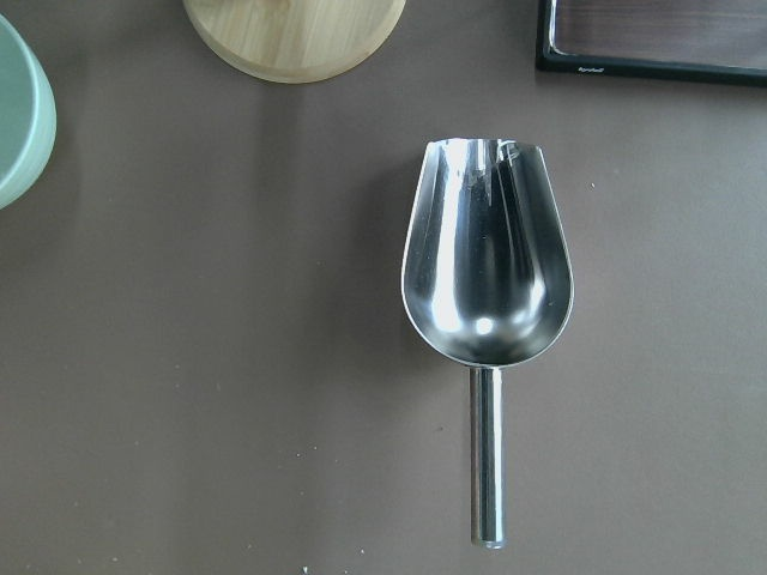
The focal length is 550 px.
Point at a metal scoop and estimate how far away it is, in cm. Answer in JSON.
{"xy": [485, 266], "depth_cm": 33.4}
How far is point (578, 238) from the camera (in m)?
0.356
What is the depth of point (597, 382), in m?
0.351
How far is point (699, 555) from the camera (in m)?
0.345
